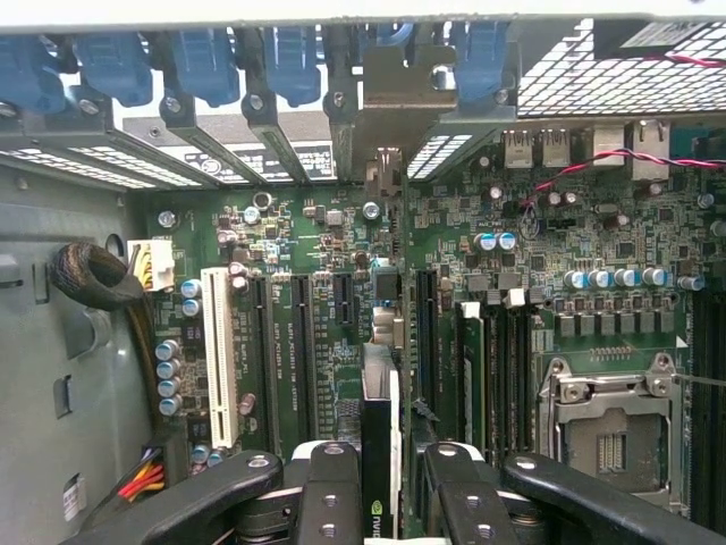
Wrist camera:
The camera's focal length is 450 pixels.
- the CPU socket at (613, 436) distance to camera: 23 cm
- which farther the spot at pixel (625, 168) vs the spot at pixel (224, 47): The spot at pixel (625, 168)
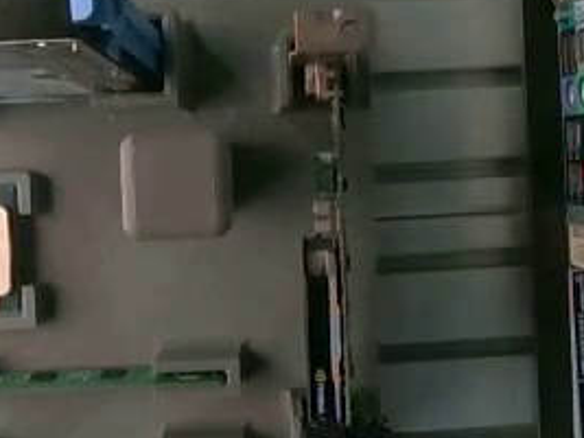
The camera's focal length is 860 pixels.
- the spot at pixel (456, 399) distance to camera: 38 cm
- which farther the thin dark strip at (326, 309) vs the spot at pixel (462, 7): The spot at pixel (462, 7)
